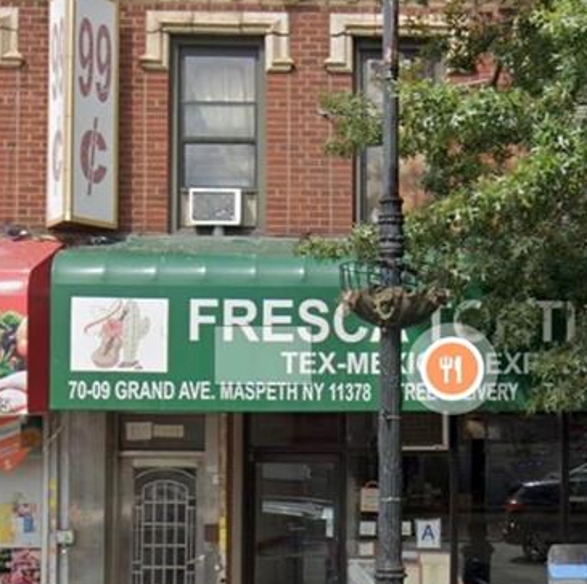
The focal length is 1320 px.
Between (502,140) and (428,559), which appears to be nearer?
(502,140)

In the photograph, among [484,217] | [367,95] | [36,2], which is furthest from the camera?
[36,2]

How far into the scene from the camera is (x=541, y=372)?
868 cm

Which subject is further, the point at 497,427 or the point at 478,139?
the point at 497,427

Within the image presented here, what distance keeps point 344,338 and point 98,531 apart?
2887 millimetres

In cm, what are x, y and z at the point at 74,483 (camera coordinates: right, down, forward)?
(-193, 169, 1182)

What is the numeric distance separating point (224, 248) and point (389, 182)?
3.40 meters

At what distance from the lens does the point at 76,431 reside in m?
11.8

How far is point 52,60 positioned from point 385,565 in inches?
222

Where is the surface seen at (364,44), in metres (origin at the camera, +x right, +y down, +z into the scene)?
(0.66, -2.30, 12.20)

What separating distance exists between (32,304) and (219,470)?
229 centimetres

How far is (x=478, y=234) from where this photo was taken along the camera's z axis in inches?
334

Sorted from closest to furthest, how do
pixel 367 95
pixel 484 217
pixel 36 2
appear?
pixel 484 217 < pixel 367 95 < pixel 36 2

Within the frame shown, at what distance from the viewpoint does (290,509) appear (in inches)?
482

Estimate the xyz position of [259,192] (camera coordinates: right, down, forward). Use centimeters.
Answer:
(-30, -91, 1212)

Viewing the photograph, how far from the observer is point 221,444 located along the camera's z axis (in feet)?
39.0

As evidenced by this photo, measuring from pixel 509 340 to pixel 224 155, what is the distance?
414 cm

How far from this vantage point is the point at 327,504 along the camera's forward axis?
1217 cm

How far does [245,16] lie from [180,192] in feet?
5.59

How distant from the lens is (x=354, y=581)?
39.5ft

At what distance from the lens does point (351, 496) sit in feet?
39.8

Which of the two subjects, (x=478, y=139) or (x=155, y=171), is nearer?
(x=478, y=139)

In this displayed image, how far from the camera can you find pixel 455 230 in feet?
29.2
